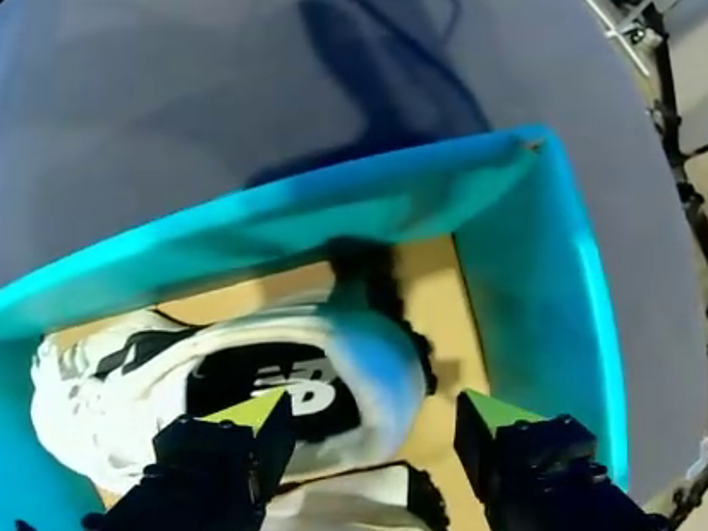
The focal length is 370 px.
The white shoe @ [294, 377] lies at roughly 0.188 m from the camera.
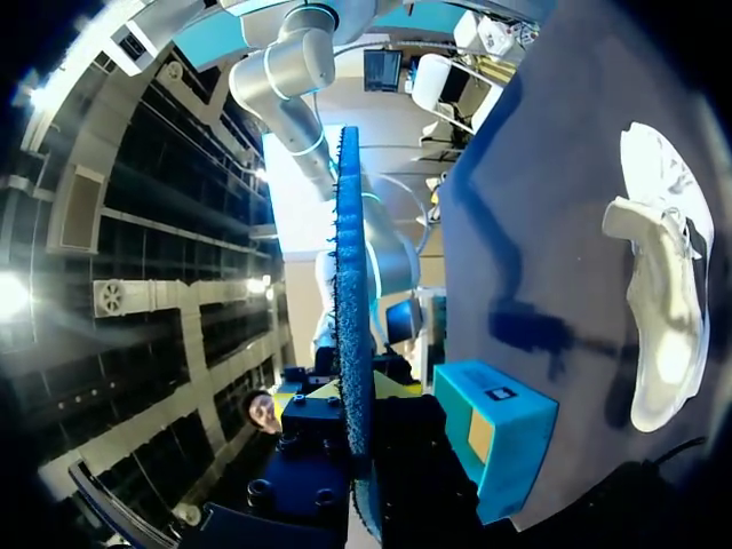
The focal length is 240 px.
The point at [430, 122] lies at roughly 2.088 m from the camera.
